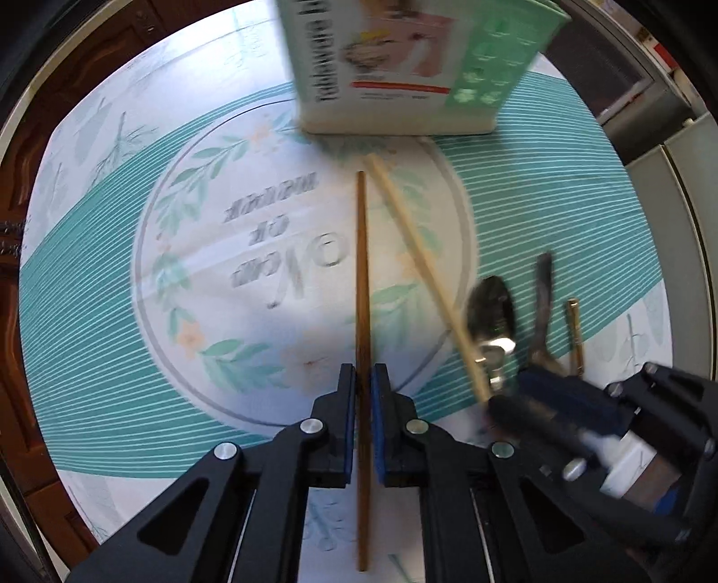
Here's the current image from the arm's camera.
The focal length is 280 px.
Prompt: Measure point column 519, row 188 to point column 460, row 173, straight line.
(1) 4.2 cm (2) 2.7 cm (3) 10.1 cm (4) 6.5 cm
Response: 1

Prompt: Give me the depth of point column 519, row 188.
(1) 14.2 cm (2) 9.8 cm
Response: 1

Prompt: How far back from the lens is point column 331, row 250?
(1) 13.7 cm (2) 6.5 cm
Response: 1

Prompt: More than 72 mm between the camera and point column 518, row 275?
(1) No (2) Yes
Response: 2

